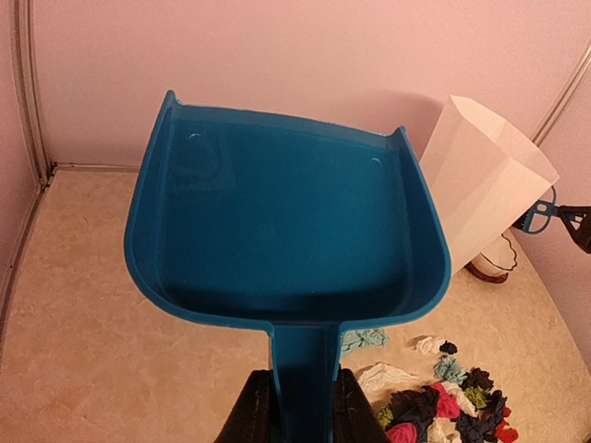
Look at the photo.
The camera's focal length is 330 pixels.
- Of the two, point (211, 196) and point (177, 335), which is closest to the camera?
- The closer one is point (211, 196).
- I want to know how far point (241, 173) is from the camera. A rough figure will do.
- Point (241, 173) sits about 13 cm away.
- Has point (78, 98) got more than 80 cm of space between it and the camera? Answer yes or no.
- no
